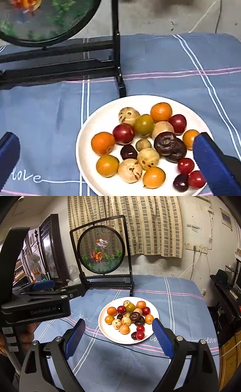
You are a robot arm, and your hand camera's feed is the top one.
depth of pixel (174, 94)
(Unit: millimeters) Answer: 502 millimeters.
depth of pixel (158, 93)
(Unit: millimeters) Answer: 509 millimeters.
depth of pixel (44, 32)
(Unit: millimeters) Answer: 444 millimeters.
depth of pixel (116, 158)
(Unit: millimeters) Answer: 358 millimeters.
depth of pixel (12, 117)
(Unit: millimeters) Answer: 457 millimeters.
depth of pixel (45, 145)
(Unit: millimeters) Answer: 408 millimeters.
